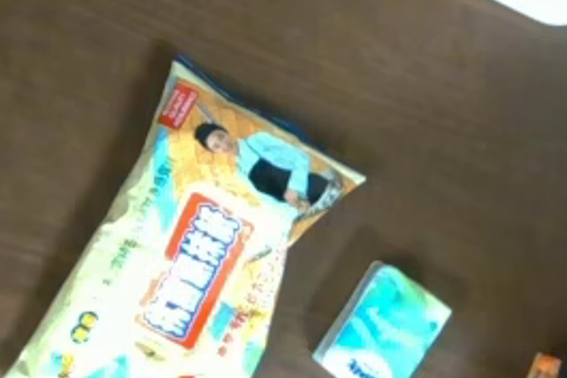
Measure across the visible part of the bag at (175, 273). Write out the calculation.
Physical size ≈ 11.2 cm
Edge pixels: (94, 234), (268, 317)
Size in the image = √((268 - 94)² + (317 - 234)²) = 193 px
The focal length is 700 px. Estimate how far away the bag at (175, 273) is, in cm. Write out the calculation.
Distance from the camera = focal length × physical size / size in the image = 700 × 11.2 / 193 = 40.6 cm
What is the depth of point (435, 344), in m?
0.457
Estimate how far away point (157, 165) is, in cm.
40.3
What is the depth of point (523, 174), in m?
0.480
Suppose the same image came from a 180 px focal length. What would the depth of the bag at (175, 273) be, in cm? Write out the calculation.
Distance from the camera = focal length × physical size / size in the image = 180 × 11.2 / 193 = 10.4 cm
